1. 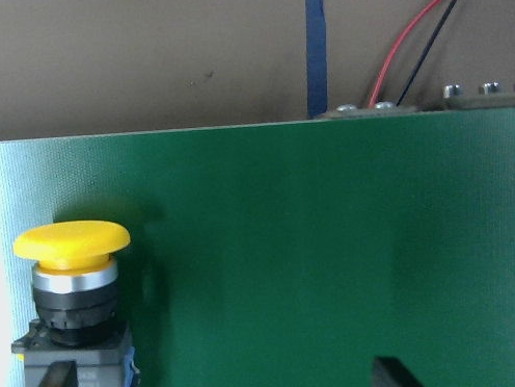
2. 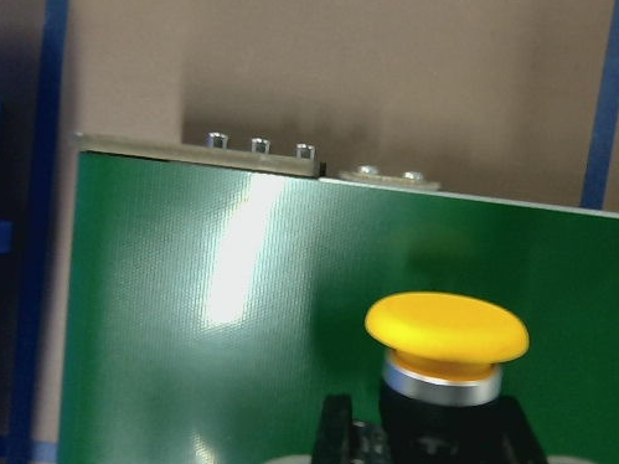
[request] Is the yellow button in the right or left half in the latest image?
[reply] Right.
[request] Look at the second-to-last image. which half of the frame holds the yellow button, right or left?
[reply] Left.
